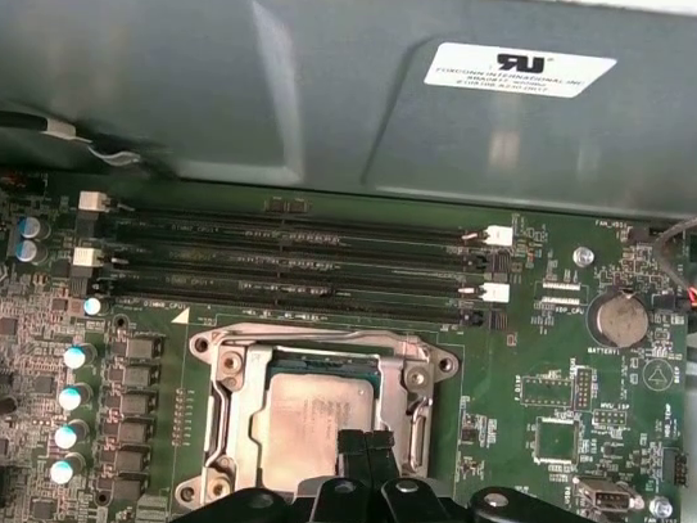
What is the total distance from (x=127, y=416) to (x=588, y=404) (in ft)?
0.581

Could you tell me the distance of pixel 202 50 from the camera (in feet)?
0.320

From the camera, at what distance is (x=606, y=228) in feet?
0.675

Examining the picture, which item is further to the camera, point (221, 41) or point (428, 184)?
point (428, 184)

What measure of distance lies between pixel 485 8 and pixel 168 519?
196mm

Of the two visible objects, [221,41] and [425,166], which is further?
[425,166]

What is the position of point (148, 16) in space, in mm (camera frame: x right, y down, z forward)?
(-35, -43, 86)

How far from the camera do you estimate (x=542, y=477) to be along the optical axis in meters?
0.198

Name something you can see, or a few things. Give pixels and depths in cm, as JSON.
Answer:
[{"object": "coin battery", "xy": [618, 319], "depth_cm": 19.7}, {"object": "grey cpu cover", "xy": [317, 422], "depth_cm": 18.6}]

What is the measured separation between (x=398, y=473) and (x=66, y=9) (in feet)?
0.392

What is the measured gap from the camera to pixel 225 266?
0.637 feet

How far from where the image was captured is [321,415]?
7.32 inches

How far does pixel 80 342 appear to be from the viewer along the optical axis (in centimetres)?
19.0

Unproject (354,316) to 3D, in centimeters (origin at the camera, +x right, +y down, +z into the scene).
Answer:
(0.2, 2.1, 19.6)

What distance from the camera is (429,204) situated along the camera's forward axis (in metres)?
0.200

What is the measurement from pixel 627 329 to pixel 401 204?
0.098m

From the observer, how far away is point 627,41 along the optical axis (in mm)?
80

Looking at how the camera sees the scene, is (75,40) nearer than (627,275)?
Yes
